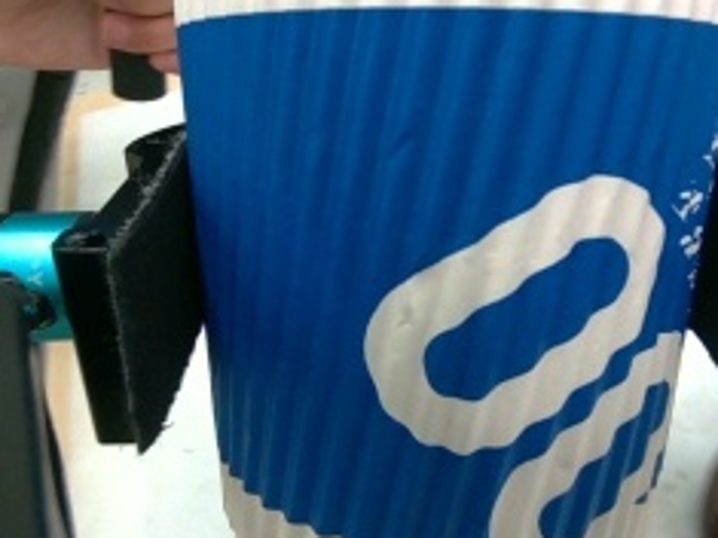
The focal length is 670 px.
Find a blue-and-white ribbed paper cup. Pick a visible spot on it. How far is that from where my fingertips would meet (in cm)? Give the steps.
Where the fingertips would meet: at (434, 239), depth ≈ 11.2 cm
Blue-and-white ribbed paper cup: at (453, 203), depth ≈ 6.5 cm
Forward = object depth − fingertip depth = 6.5 − 11.2 = -4.7 cm
Right of the fingertips ≈ -0.2 cm
Down from the fingertips ≈ -0.6 cm
Distance = √(forward² + right² + down²) = √((-4.7)² + (-0.2)² + (-0.6)²) = 4.7 cm
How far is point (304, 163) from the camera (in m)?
0.068
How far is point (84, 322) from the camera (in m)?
0.074
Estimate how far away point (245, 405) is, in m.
0.081
